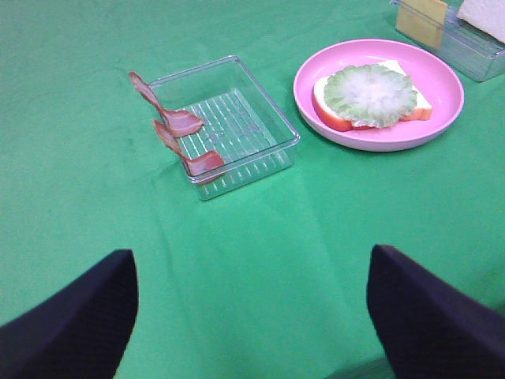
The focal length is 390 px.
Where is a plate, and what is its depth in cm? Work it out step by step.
Position in the image: (435, 79)
Edges: (294, 95), (463, 95)
Span in pixels = 463 − 294 = 169 px
Actual span ≈ 20.6 cm
Depth = focal length × actual span / span in pixels = 390 × 20.6 / 169 = 47.5 cm
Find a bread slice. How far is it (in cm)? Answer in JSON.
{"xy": [332, 120], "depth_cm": 49.2}
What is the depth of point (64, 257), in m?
0.41
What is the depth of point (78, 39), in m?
0.70
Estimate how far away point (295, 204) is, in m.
0.43
